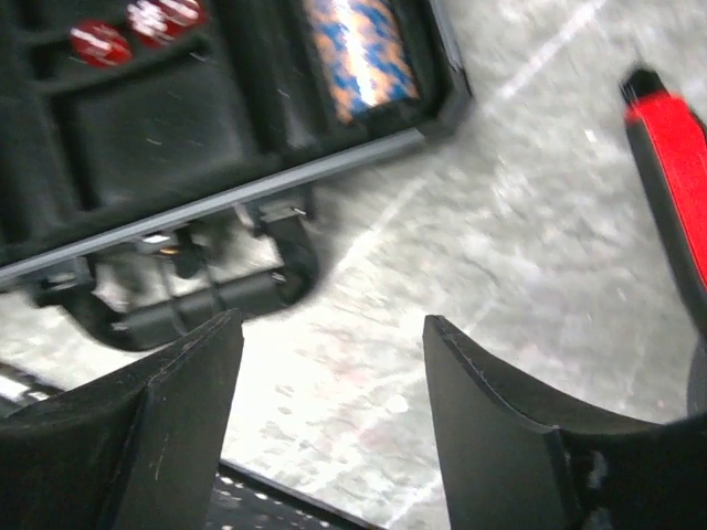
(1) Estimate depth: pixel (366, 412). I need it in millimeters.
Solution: 278 millimeters.
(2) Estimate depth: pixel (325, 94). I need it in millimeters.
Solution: 237 millimeters.
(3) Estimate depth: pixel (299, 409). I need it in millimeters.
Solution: 280 millimeters.
